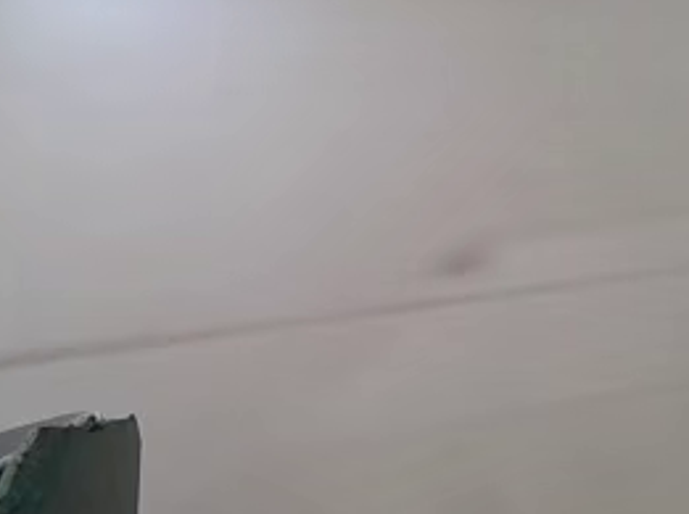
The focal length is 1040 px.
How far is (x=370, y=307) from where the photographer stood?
262 millimetres

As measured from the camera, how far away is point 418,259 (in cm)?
27.7

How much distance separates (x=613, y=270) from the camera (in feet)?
0.908

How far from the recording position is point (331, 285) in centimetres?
26.7

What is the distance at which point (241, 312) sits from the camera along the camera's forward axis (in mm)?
258

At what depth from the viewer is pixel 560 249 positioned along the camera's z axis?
0.927 feet

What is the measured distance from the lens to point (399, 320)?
0.259m

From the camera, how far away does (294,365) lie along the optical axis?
0.245 metres
